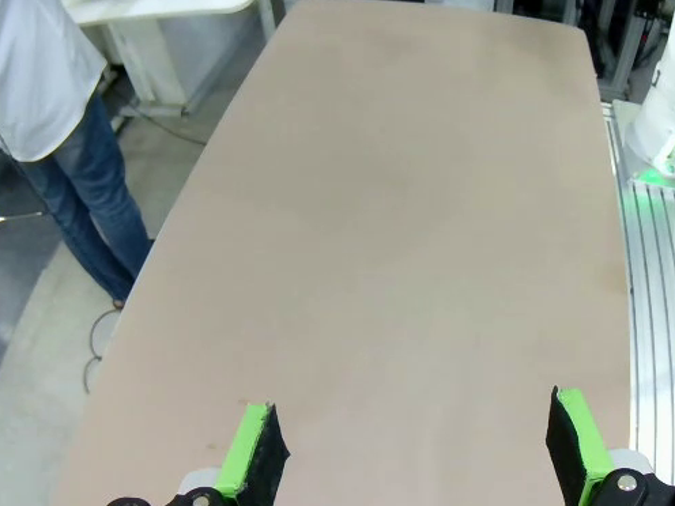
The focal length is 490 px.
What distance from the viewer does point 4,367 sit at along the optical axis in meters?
1.522

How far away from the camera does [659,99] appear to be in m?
0.730

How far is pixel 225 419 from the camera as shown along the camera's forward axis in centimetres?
49.0

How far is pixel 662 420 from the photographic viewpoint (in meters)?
0.557

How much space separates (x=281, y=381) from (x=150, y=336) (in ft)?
0.565

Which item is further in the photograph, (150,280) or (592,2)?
(592,2)

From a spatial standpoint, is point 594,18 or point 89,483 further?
point 594,18

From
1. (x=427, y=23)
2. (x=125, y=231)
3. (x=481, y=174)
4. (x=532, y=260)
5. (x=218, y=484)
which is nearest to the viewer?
(x=218, y=484)

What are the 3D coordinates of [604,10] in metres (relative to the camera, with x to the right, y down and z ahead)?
(1.281, -1.193, 1.949)

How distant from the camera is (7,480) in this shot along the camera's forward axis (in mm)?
1273

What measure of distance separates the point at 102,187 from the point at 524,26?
39.52 inches

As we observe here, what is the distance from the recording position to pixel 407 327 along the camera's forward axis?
532 millimetres

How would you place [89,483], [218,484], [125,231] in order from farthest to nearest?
[125,231] → [89,483] → [218,484]

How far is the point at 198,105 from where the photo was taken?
7.602ft

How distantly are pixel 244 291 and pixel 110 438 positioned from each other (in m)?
0.233

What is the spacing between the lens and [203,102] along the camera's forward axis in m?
2.323

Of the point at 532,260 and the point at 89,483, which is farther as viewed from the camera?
the point at 532,260

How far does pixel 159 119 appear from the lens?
2.279 m

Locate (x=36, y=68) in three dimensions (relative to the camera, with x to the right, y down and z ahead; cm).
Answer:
(-57.8, -35.1, 77.5)

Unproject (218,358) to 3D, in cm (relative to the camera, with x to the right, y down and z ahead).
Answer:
(-13.3, 11.6, 53.0)

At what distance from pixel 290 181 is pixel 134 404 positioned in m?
0.353

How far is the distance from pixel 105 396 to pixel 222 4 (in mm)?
908

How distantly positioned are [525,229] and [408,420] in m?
0.284
